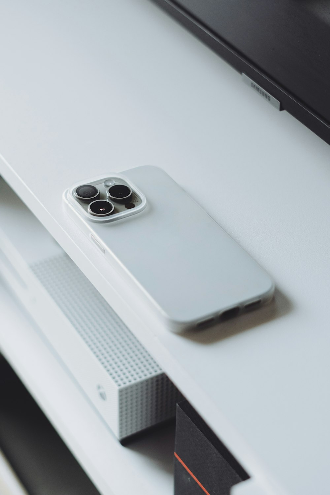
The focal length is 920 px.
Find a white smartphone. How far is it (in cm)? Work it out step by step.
Position in the image: (168, 248)
Edge pixels: (81, 181), (250, 309)
Apparent size = √((250 − 81)² + (309 − 181)²) = 212 px
Actual size ≈ 12.2 cm
Depth = focal length × actual size / apparent size = 920 × 12.2 / 212 = 52.9 cm
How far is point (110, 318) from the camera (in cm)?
60.2
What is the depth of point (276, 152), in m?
0.638
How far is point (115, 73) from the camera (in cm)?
70.1
